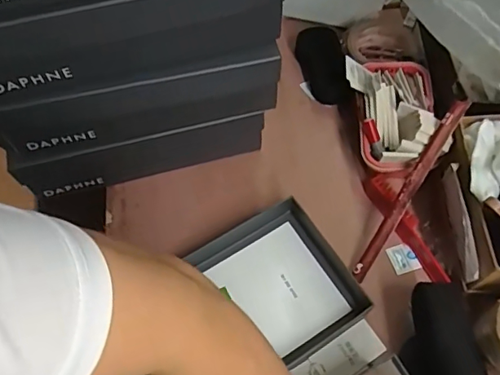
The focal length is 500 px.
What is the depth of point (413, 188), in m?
0.588
